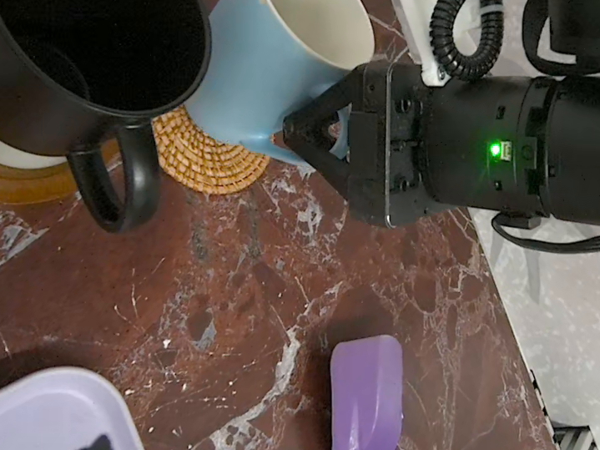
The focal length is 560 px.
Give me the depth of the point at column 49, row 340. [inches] 11.8 in
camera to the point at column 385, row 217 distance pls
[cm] 23.3 cm
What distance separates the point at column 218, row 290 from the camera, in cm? 36.5 cm
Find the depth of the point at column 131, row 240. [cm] 33.6 cm
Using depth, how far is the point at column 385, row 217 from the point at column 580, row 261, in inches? 17.4 in
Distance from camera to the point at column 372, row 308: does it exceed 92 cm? no
